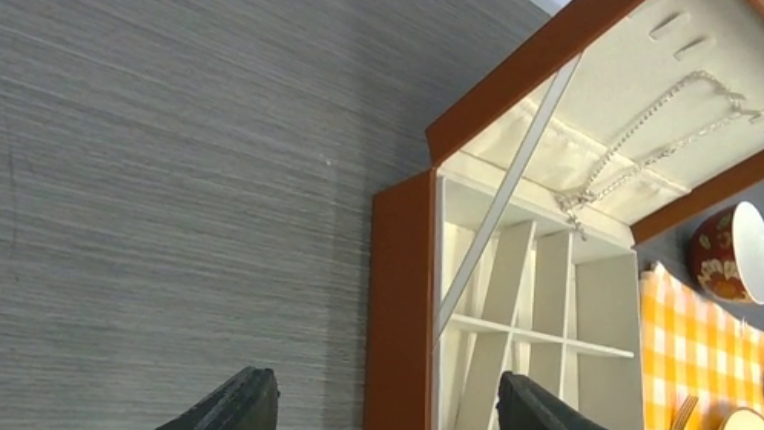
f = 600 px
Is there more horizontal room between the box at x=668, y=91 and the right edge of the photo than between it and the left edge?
no

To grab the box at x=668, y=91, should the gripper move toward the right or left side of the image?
right

